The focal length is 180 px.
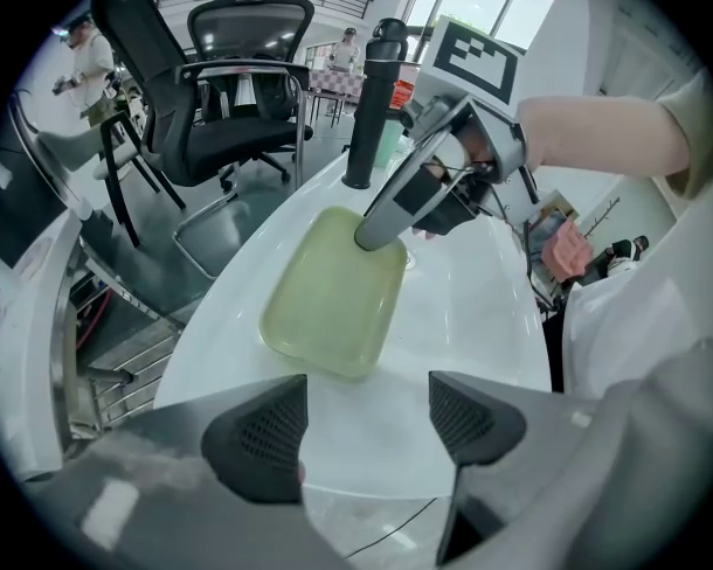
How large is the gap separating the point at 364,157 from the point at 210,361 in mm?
282

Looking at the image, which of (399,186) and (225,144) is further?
(225,144)

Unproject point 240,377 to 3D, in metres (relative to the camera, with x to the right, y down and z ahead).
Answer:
(-0.090, 0.071, 0.113)

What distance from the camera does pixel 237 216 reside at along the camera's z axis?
78.1 centimetres

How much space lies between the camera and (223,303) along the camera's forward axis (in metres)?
0.13

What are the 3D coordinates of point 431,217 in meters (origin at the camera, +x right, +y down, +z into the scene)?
(0.072, -0.065, 0.156)

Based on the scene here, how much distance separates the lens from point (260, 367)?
11.7 cm

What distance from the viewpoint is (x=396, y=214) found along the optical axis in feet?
0.38

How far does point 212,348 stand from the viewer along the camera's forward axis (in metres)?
0.11

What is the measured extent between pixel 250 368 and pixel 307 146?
191.6 centimetres

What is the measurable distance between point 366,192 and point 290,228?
135 millimetres

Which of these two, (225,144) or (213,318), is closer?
(213,318)

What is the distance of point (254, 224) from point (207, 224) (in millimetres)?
257

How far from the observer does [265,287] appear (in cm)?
14.6

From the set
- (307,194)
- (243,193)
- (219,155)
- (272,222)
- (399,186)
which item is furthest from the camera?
(243,193)

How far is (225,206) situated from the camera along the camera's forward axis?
0.80m

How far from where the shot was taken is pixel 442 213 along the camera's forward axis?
15.4 centimetres
